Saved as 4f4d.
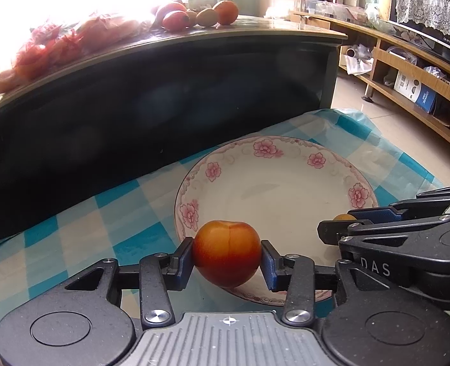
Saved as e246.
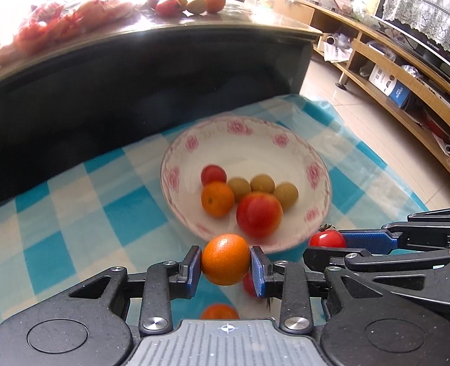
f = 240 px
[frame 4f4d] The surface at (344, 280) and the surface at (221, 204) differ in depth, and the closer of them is the surface at (344, 280).
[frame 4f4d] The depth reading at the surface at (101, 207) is 225 millimetres.
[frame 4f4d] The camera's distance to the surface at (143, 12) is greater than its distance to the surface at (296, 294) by 179 millimetres.
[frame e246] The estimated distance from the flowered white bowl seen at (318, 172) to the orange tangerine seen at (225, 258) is 164 millimetres.
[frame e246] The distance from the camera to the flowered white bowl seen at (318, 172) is 244 millimetres.
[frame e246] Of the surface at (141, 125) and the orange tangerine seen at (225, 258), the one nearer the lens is the orange tangerine seen at (225, 258).
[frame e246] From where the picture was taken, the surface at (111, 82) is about 217 millimetres away.
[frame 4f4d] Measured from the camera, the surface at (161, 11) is 245 millimetres away.
